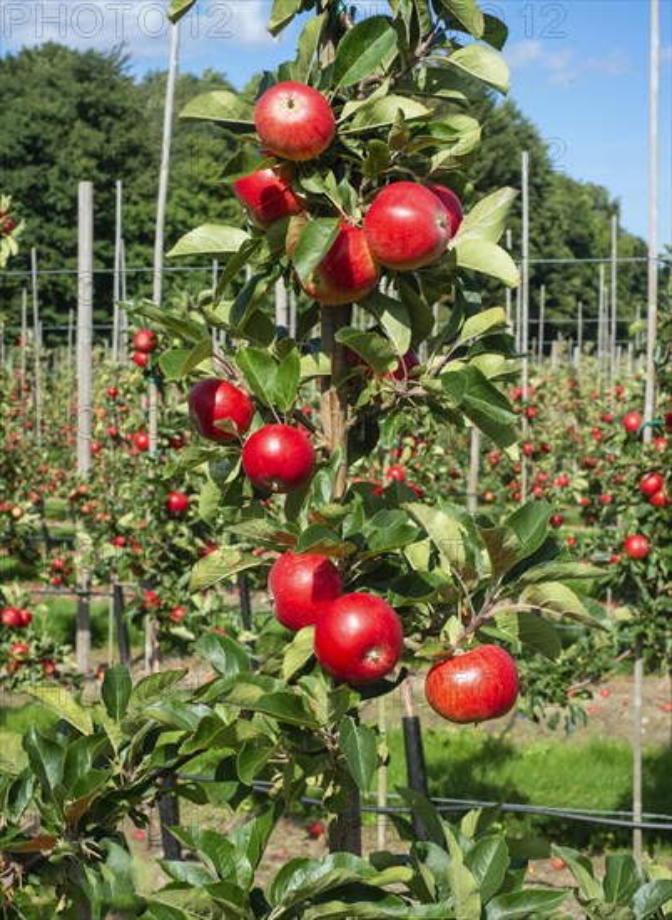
The surface at (321, 122) lies at roughly 1.38 metres from the camera.
The estimated depth of the green leaf seen at (557, 601) from the camera is 1.37 metres.
From where the picture was taken, the ripe red apple seen at (473, 684) is about 1.34 metres away.
In camera coordinates, the apple leaf seen at (209, 241) has a depth of 1.54 metres.
Going straight from the surface at (448, 664) to the surface at (141, 766) covers 0.27 metres.
The surface at (141, 766) sits 1.39 metres from the camera.
The real-world distance between the green leaf seen at (557, 601) and the apple leaf seen at (209, 241) is approximately 0.46 metres.
